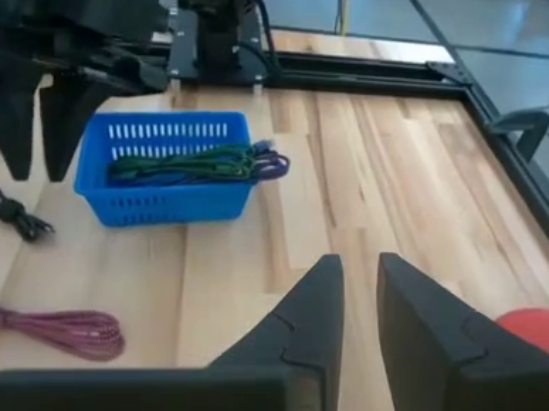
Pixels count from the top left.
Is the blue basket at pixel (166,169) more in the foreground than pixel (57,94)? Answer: no
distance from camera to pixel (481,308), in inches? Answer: roughly 16.2 in
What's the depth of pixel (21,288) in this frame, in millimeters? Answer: roughly 388 mm
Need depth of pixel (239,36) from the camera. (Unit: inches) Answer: roughly 24.5 in
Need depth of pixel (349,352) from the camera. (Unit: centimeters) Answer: roughly 37.1 cm
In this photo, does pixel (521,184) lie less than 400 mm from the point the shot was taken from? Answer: no
